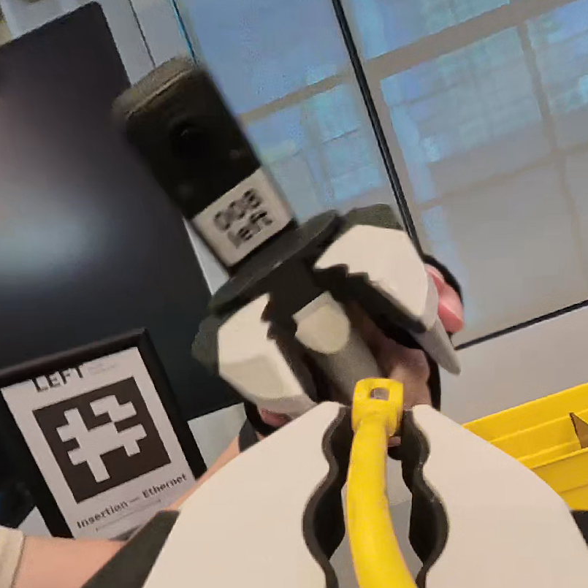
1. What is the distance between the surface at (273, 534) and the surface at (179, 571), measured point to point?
I get 14 millimeters.
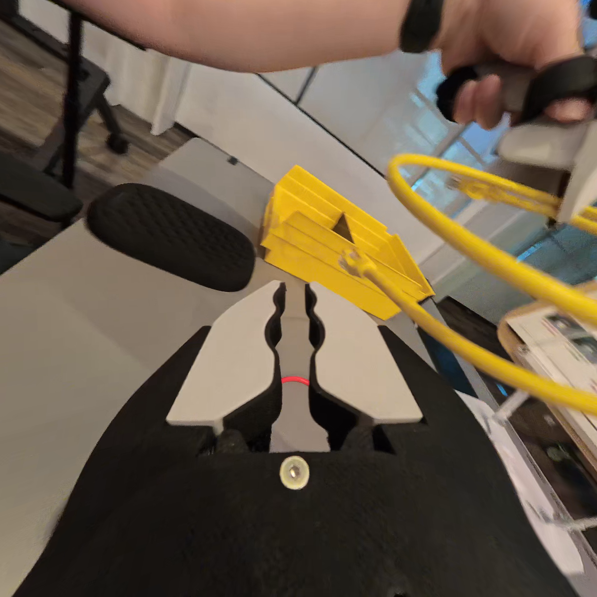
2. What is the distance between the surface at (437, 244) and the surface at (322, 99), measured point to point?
I get 2231 millimeters.
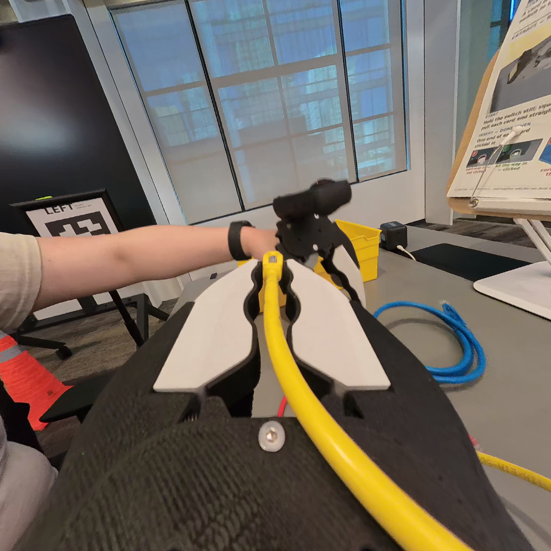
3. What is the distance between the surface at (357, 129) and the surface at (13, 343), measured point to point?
I get 3668 millimeters.
